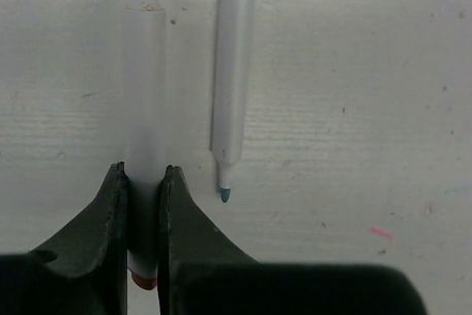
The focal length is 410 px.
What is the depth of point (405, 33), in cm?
16.5
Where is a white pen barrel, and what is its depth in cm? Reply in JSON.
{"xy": [144, 79], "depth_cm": 11.0}
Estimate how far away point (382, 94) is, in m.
0.171
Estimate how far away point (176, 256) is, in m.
0.070
